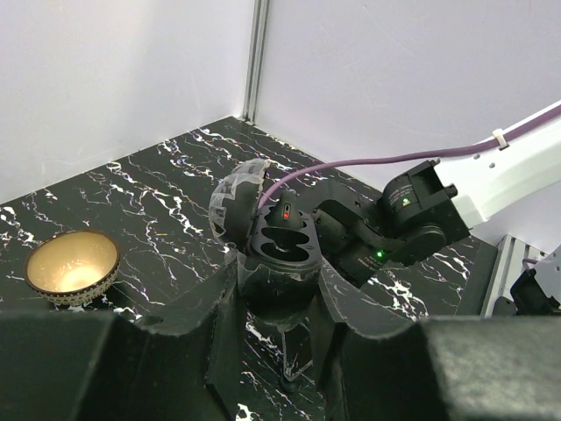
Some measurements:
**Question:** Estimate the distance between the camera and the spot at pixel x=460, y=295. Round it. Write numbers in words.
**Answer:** fifty-nine centimetres

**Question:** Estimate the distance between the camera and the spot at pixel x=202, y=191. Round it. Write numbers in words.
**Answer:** sixty-nine centimetres

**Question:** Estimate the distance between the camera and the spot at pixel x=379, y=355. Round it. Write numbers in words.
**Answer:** four centimetres

